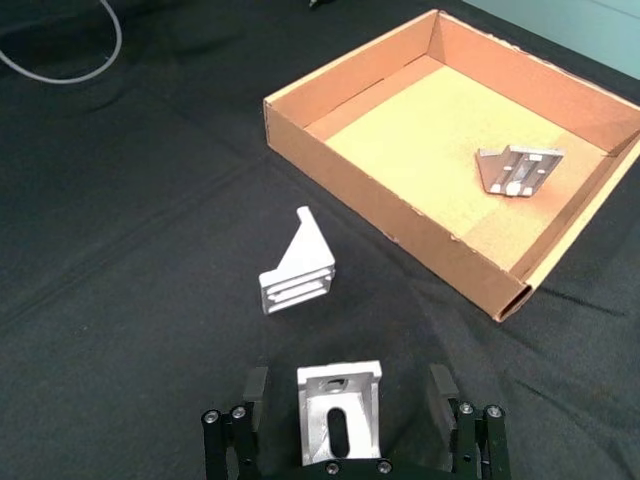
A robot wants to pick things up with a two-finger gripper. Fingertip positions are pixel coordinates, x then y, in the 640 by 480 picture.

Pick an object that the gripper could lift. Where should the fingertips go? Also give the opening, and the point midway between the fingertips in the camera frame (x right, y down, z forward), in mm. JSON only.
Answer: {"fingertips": [[455, 175], [571, 182]], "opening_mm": 81, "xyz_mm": [134, -42, 268]}

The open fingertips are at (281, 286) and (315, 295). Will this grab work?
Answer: No

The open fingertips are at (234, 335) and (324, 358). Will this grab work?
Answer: No

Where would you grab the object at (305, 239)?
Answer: [[262, 271], [348, 268]]

